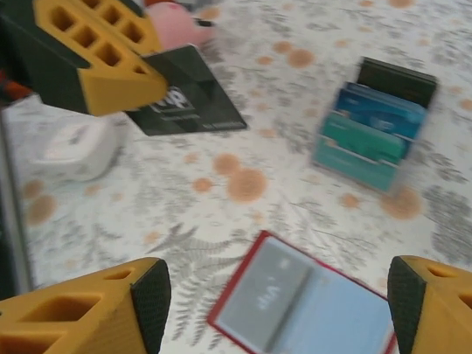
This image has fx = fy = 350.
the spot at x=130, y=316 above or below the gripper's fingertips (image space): Below
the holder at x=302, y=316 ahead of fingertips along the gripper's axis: 6 in
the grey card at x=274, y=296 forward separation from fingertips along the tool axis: 6 in
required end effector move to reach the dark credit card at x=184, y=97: Left 2 in, up 1 in, forward 4 in
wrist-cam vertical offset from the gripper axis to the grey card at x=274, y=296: Down 8 in
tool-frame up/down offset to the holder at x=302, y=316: Down 8 in
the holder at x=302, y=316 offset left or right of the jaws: Right 1 in
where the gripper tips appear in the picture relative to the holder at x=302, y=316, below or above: Above
